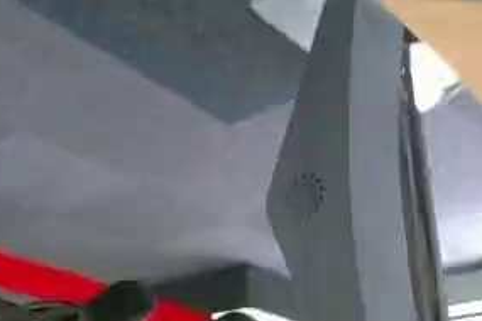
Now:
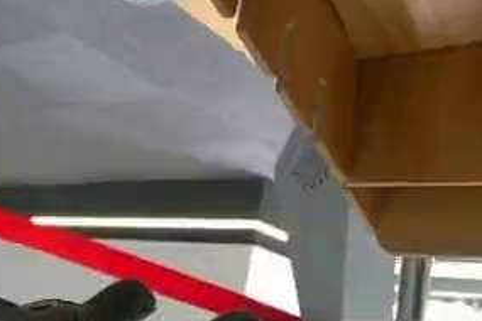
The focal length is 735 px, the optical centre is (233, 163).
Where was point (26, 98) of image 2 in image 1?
out of view
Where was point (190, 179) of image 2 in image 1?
[173, 278]
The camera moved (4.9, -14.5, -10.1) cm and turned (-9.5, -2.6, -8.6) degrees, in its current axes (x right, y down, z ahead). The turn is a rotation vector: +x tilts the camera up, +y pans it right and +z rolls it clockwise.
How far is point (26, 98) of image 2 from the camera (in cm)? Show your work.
Match in image 1: out of view, so can't triangulate
Estimated depth ~ 283.5 cm
